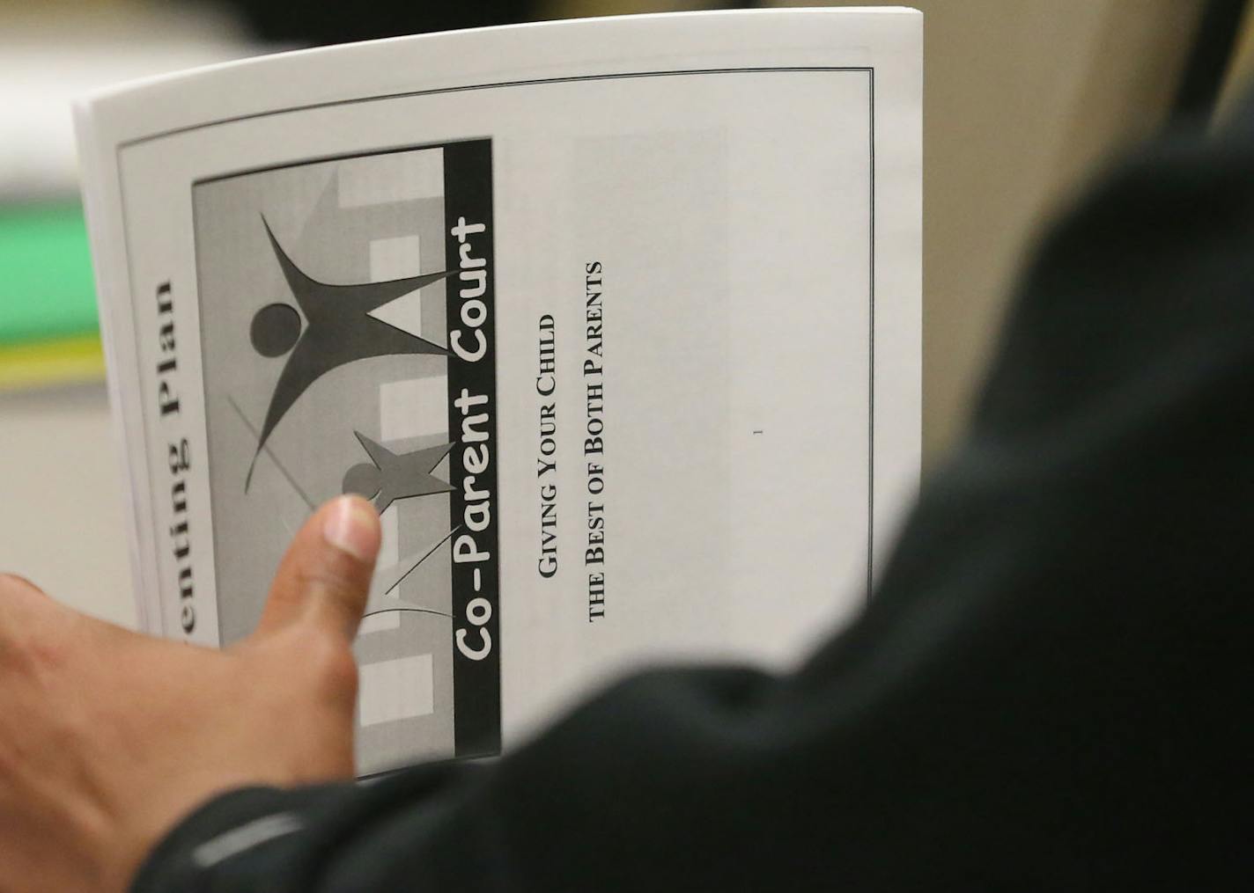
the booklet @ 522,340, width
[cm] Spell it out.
twenty-one centimetres
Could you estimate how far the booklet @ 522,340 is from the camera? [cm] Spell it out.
forty-six centimetres
